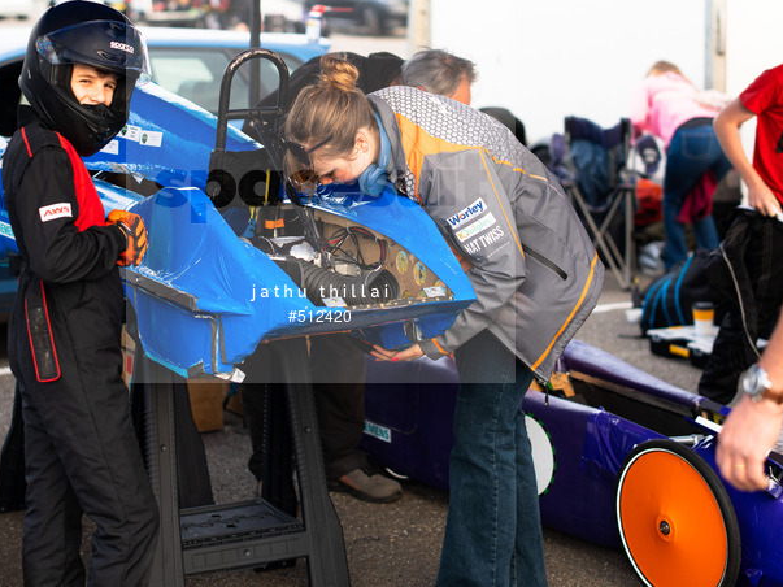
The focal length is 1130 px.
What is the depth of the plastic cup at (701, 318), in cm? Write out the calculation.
Edges: (703, 301), (704, 335)
Physical size ≈ 19.0 cm
Size in the image = √((704 − 703)² + (335 − 301)²) = 34 px
Depth = focal length × physical size ÷ size in the image = 1130 × 19.0 ÷ 34 = 631.5 cm
